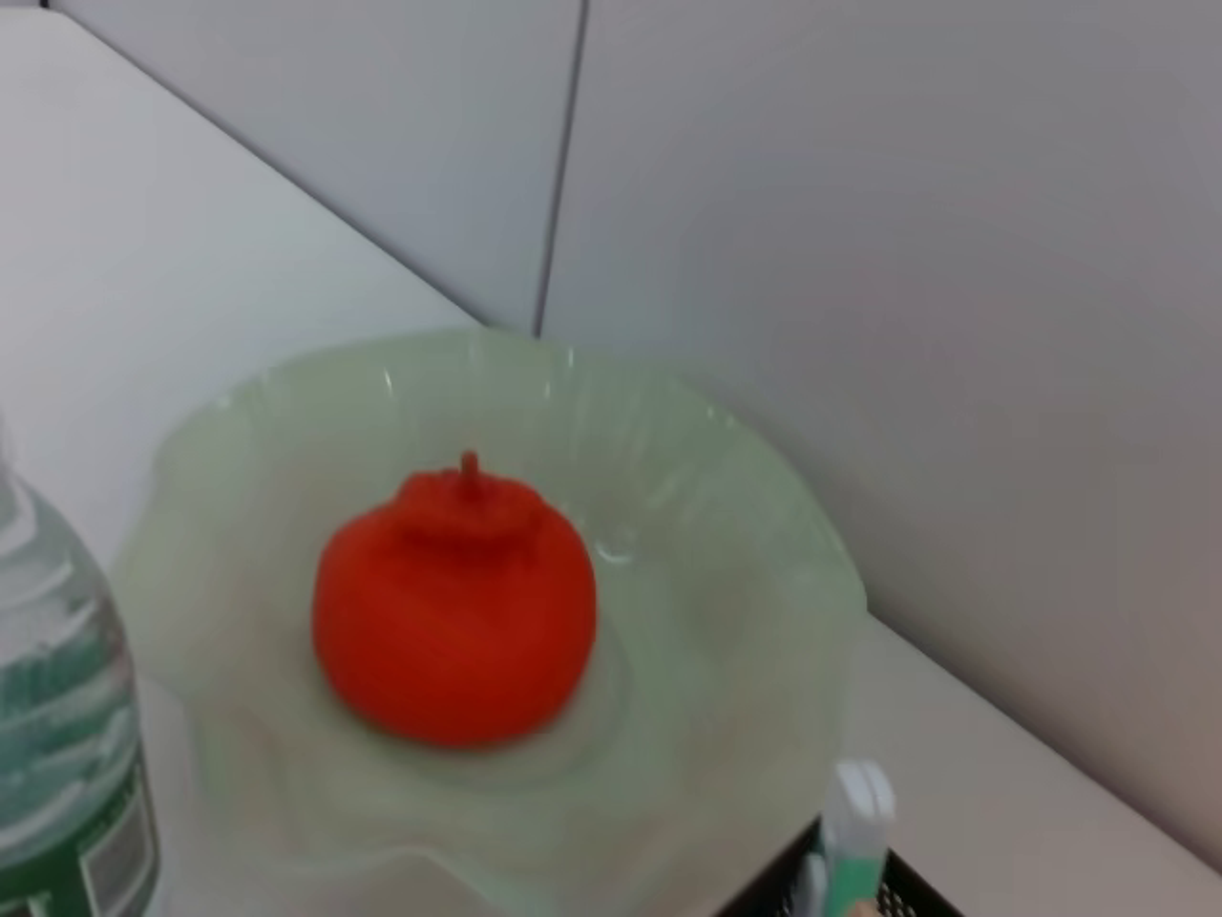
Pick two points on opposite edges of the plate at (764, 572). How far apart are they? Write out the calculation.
True size ≈ 20.8 cm
Edge pixels: (125, 545), (845, 692)
Size in the image = sqrt((845 - 125)^2 + (692 - 545)^2) = 735 px
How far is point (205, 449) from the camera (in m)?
0.361
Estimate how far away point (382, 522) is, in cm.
33.8
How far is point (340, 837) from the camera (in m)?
0.328
